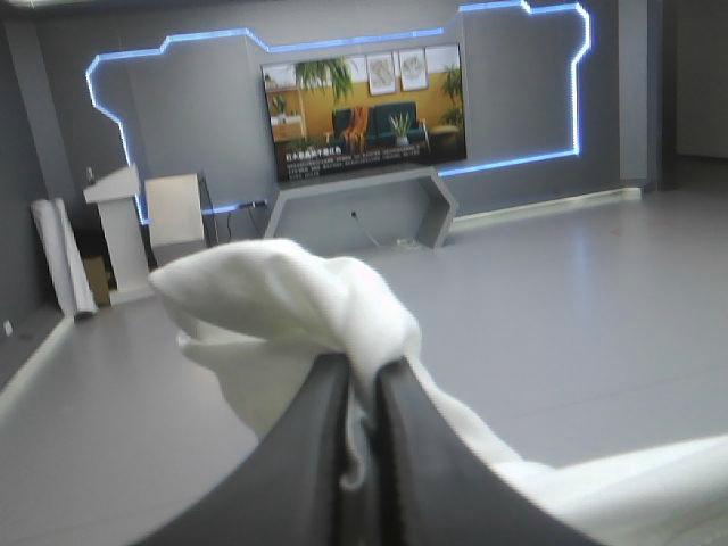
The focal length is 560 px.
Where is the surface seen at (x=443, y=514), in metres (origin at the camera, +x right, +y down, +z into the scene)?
(0.009, 0.030, 0.064)

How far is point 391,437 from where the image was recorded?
85mm

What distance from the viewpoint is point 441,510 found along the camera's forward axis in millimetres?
65

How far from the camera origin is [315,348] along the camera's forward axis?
12.4 cm

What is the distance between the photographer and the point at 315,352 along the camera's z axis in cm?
12.3

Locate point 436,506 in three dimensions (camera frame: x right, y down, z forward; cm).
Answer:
(0.9, 3.0, 6.6)

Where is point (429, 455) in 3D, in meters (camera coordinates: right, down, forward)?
(0.010, 0.029, 0.078)

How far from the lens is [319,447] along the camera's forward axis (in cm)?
8.1

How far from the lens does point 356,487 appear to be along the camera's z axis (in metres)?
0.099

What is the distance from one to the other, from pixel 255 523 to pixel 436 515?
0.066 ft

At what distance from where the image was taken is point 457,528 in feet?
0.200

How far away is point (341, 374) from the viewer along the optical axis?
0.341 ft

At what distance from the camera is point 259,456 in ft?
0.257
